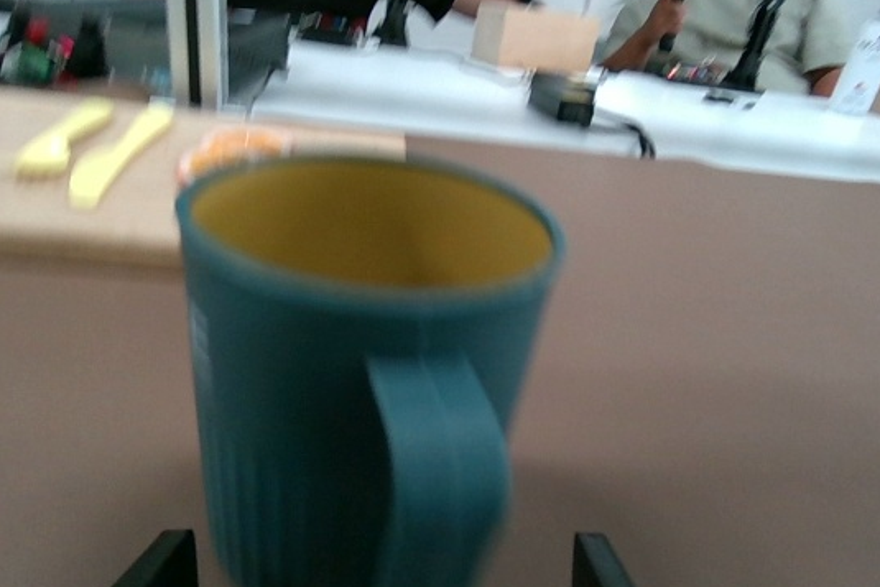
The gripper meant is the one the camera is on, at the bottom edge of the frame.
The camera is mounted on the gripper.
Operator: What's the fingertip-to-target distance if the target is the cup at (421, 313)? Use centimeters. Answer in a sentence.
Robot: The separation between the fingertips and the cup at (421, 313) measures 9.3cm.
